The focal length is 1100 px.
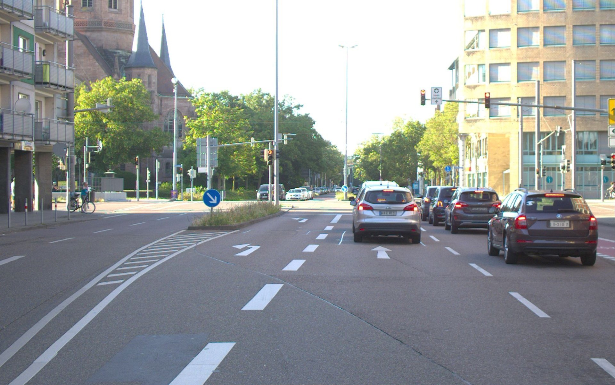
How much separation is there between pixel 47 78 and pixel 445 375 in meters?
49.3

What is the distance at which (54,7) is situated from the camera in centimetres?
5847

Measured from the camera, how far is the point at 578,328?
11566 millimetres

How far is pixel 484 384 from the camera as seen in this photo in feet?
26.9

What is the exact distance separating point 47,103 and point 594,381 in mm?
52420

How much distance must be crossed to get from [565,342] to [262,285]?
5.77 m

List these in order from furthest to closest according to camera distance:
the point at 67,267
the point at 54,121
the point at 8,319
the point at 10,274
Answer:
1. the point at 54,121
2. the point at 67,267
3. the point at 10,274
4. the point at 8,319

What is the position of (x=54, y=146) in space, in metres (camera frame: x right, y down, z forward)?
(-12.98, -2.15, 56.82)

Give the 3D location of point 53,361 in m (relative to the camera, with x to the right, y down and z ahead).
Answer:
(-2.11, 1.44, 9.21)

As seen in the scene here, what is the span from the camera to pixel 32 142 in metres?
53.1

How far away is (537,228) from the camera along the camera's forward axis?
805 inches

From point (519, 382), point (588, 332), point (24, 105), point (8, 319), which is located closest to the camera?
point (519, 382)

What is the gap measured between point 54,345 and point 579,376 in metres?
4.71

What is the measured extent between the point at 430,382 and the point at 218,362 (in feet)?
6.12

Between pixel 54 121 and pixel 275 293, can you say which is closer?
pixel 275 293

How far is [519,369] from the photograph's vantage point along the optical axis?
29.0 ft

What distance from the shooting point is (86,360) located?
9225 millimetres

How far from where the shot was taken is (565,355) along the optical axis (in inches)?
381

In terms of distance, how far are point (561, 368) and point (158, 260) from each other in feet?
42.5

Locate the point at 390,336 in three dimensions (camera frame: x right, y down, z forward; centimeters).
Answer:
(82, 141, 1053)

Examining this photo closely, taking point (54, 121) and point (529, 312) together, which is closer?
point (529, 312)

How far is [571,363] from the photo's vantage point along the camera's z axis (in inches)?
367

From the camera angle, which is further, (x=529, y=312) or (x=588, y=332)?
(x=529, y=312)
